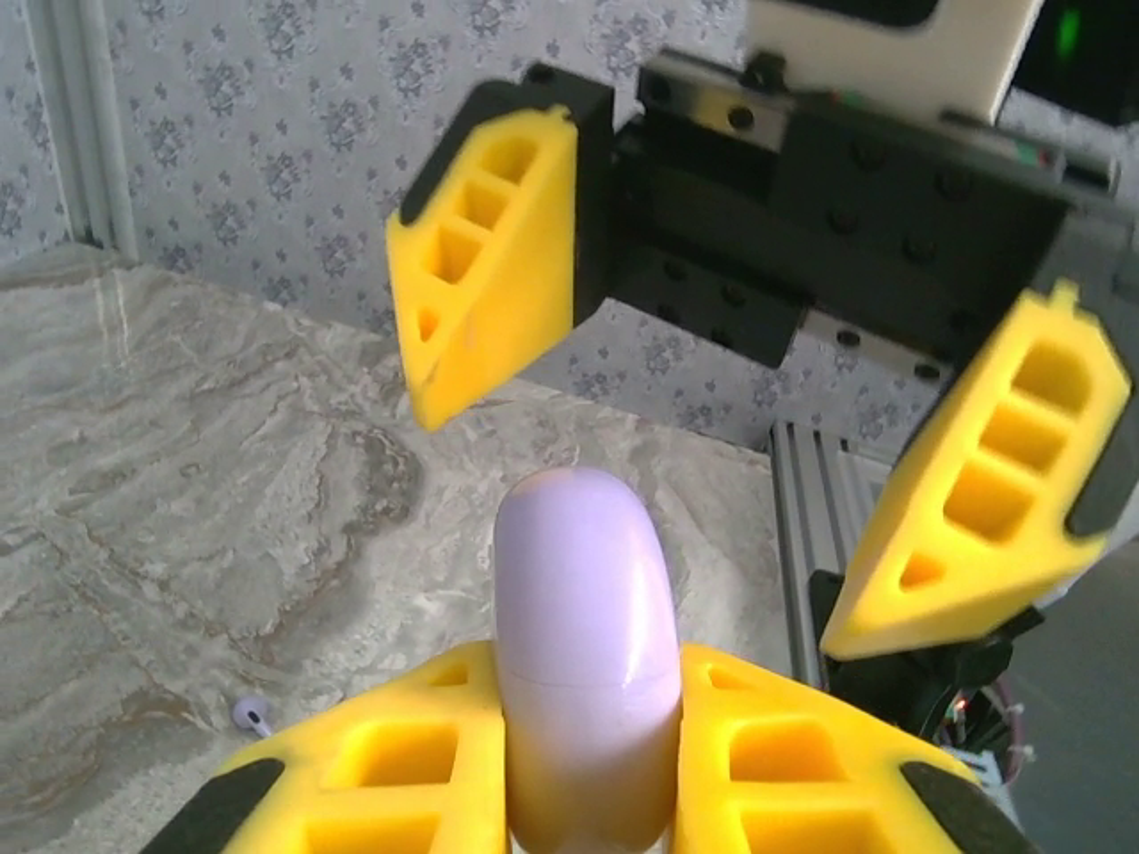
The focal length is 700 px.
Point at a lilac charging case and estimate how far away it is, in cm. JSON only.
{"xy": [584, 623], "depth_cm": 7.1}
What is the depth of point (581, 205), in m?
0.149
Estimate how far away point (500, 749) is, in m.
0.066
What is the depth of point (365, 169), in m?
0.668
